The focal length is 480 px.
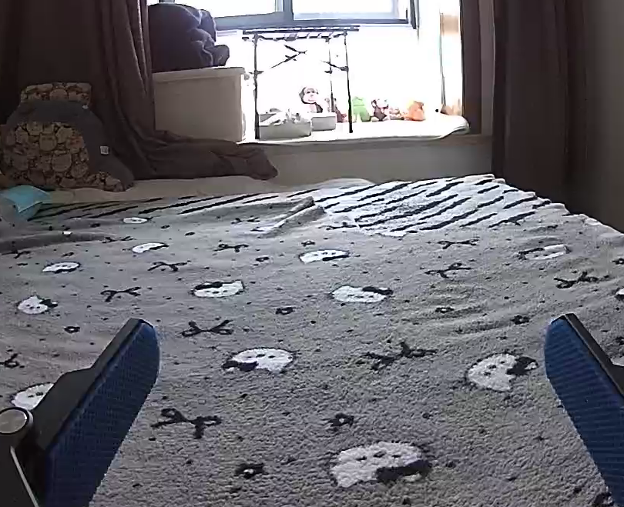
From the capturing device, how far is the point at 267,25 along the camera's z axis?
235.6cm

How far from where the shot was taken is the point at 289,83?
2.414 meters

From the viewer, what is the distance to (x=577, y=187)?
190.0 cm

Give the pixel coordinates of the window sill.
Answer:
(377, 131)

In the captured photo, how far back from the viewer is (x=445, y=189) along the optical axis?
1.453 meters

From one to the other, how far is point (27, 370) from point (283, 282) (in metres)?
0.477

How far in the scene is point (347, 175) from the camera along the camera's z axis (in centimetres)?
193.0

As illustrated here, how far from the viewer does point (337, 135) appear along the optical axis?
2.016 meters

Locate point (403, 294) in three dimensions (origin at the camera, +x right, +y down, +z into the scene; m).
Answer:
(0.154, 0.071, 0.797)

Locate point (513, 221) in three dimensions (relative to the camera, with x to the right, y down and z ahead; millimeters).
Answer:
(487, -68, 1078)

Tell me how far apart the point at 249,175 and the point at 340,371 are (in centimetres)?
133.9

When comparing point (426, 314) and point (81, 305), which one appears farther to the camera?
point (81, 305)

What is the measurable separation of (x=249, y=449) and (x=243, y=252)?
592 millimetres

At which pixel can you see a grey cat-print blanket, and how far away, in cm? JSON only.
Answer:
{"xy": [323, 308], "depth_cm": 77.0}

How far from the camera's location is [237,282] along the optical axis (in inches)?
35.01

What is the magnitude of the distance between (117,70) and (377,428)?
164.8 centimetres

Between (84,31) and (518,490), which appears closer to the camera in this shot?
(518,490)

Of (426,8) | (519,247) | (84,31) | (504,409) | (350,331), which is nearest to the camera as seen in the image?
(504,409)

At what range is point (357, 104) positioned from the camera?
2.526 metres
